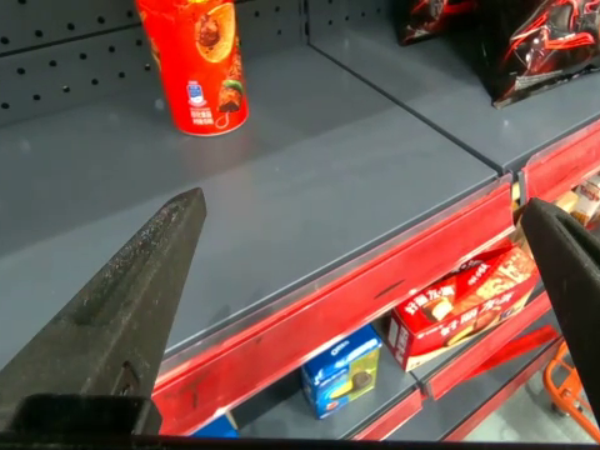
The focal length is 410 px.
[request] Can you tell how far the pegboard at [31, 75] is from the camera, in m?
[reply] Around 0.358 m.
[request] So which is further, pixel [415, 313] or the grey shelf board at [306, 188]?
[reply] Pixel [415, 313].
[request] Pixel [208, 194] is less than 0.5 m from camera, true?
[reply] yes
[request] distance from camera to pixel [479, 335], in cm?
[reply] Approximately 65.5 cm.
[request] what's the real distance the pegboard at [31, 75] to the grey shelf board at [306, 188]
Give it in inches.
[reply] ~10.0 in
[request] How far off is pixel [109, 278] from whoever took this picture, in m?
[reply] Somewhere near 0.092 m.
